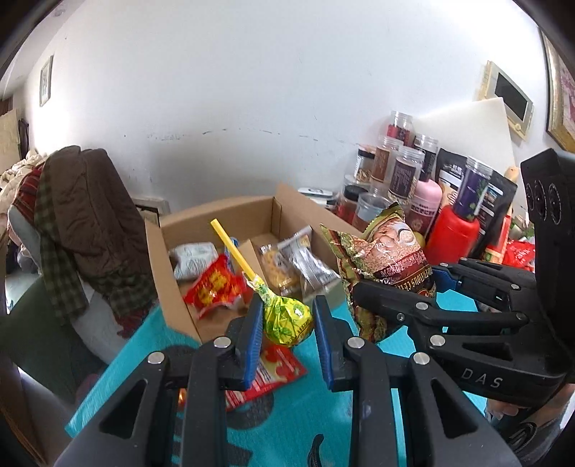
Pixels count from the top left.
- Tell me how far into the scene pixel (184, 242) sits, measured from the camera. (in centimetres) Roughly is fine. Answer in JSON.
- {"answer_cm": 36}
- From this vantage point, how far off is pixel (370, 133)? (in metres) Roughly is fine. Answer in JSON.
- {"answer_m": 0.49}
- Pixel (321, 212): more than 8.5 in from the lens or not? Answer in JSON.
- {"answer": true}
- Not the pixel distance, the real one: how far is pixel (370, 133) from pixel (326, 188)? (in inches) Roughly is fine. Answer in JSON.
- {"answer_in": 8}
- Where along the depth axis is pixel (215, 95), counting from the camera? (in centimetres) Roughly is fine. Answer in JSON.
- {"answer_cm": 52}
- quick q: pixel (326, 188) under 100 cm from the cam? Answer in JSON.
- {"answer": true}
